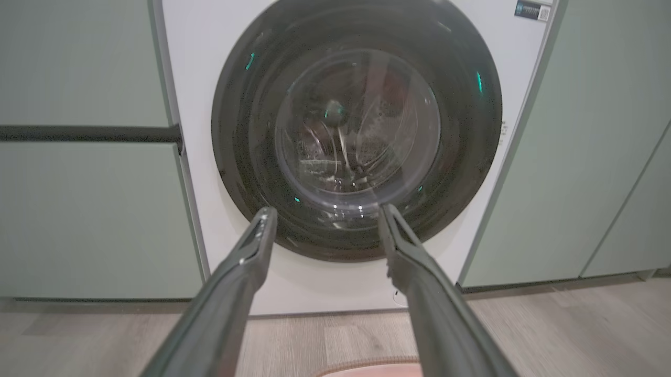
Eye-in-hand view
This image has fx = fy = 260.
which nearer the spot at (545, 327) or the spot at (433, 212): spot at (433, 212)
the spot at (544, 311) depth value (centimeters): 73
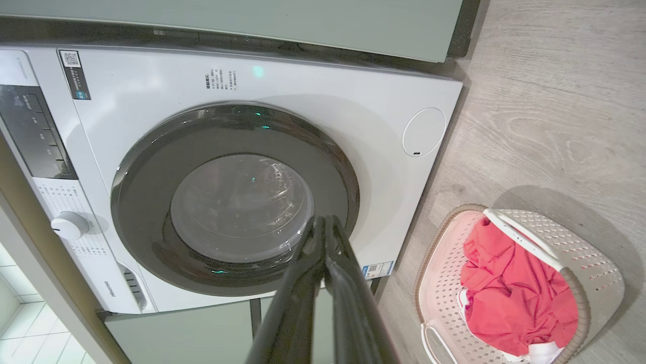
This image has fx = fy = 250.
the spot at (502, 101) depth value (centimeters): 47
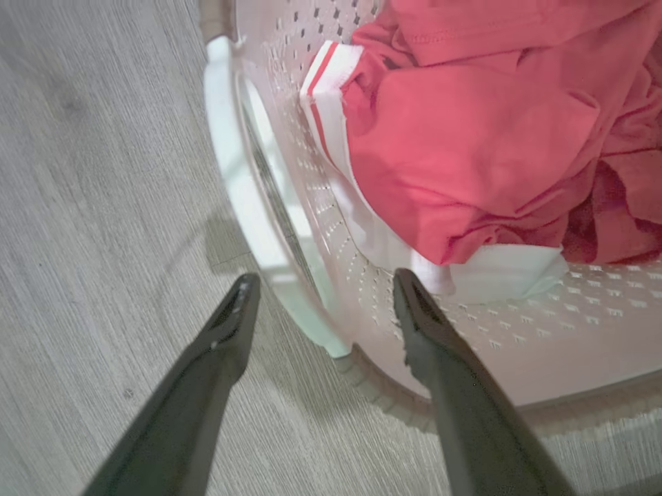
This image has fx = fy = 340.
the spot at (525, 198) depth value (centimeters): 19
